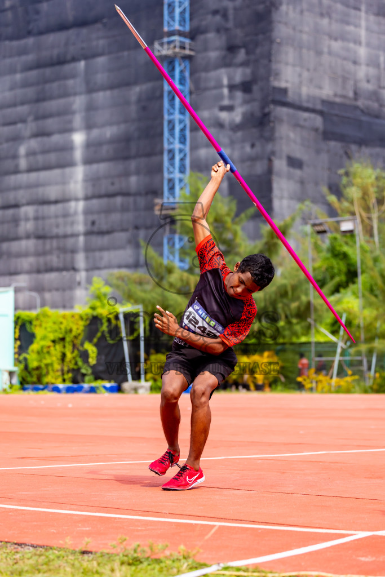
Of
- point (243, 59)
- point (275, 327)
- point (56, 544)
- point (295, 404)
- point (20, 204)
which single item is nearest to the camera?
point (56, 544)

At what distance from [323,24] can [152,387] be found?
98.1 feet

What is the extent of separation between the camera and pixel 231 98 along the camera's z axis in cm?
4738

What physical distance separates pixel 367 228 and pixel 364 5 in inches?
555

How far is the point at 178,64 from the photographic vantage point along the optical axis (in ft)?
161

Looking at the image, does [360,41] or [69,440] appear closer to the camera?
[69,440]

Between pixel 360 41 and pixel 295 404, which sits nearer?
pixel 295 404

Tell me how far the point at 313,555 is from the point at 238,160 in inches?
1730

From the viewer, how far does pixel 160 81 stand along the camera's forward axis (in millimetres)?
50281

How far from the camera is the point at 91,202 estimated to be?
5303cm

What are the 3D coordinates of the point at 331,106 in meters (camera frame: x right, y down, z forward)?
(7.95, -10.43, 48.97)

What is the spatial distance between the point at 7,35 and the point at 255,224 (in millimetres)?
25025

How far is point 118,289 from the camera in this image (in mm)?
33531

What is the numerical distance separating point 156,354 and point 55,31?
1397 inches

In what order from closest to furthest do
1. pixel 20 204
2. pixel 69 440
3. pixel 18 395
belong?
pixel 69 440 < pixel 18 395 < pixel 20 204

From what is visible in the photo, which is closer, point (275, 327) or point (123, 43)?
point (275, 327)

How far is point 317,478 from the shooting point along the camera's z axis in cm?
635

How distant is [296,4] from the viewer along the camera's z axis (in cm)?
4788

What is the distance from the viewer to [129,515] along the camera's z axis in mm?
4441

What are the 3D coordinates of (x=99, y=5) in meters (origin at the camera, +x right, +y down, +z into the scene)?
(-5.98, -18.20, 54.88)

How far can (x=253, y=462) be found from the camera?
24.6 ft

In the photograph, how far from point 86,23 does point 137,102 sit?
303 inches

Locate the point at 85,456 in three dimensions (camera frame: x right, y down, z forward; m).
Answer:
(-1.02, 1.60, 8.14)
